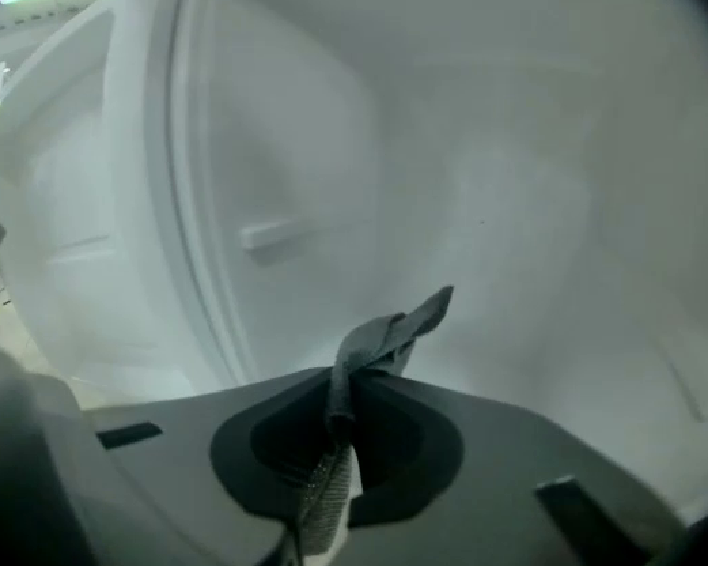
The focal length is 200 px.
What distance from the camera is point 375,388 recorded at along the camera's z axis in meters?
0.09

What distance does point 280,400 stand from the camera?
6.9 centimetres

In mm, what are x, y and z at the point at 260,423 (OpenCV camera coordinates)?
(-29, 45, 55)

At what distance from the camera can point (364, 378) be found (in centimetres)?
9.6

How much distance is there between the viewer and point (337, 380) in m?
0.10

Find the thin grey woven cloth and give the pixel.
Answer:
[390, 329]

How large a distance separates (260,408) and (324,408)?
3.9 cm

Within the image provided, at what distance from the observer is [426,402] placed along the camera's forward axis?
0.07 metres

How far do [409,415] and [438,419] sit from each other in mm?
10

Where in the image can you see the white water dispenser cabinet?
(532, 207)

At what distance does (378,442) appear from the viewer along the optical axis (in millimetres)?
82

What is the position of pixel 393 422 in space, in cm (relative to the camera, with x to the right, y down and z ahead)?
(1.6, 5.6, 7.4)

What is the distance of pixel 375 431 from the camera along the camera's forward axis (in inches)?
3.30

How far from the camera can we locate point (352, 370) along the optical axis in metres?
0.10

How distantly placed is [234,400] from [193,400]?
15 mm
